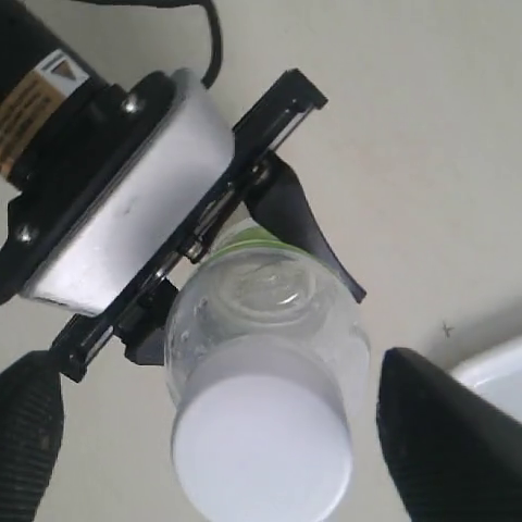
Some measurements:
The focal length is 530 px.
Compute the lateral displacement of the bottle seen at (266,348) from the center of the fingertips. Answer in cm. Round it.
=> right by 1
Need to align with the cap seen at (262,451): what's my horizontal and vertical correction, in cm? Round it.
=> right by 1, then down by 1
